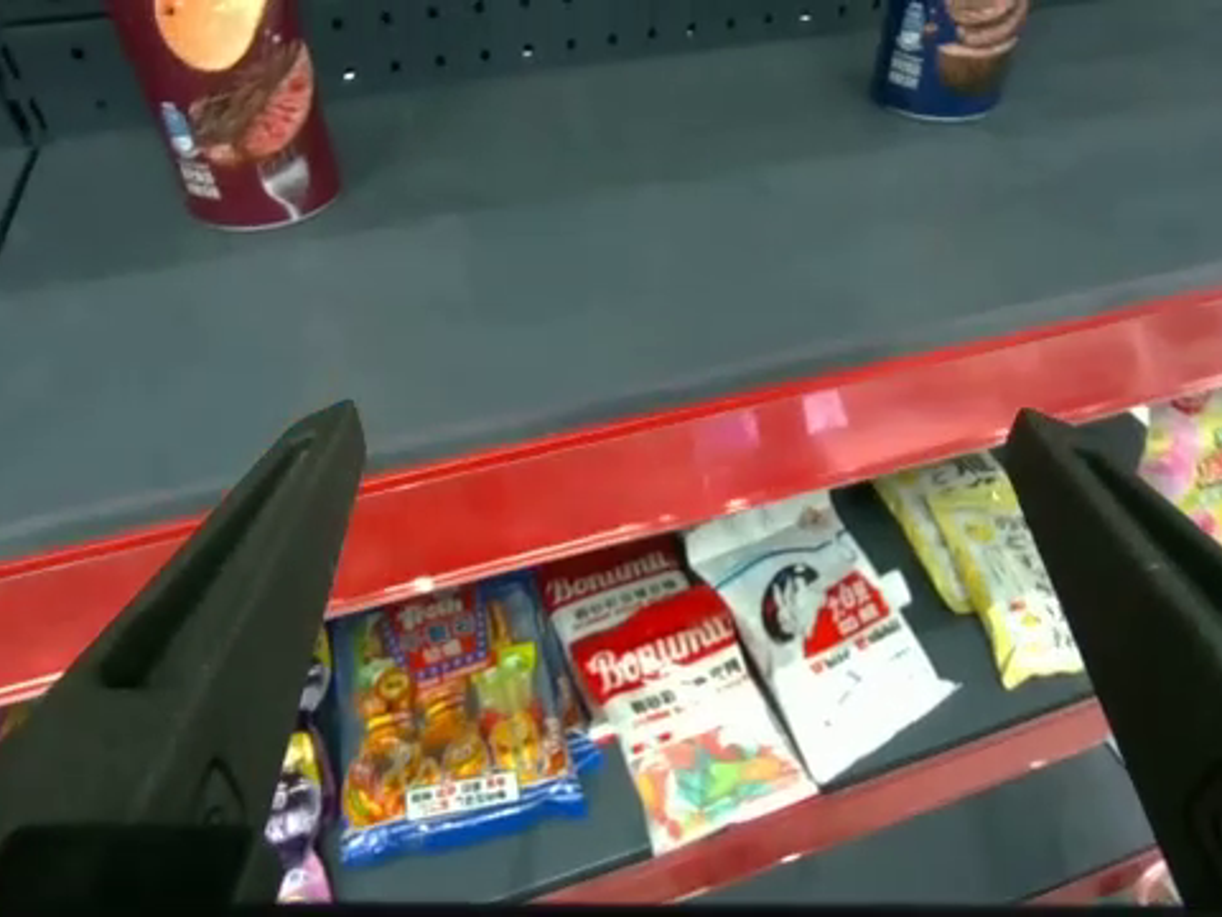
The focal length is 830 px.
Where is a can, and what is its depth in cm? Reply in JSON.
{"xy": [217, 52], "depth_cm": 30.2}
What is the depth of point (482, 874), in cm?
55.3
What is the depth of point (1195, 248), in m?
0.320
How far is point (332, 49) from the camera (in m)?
0.440
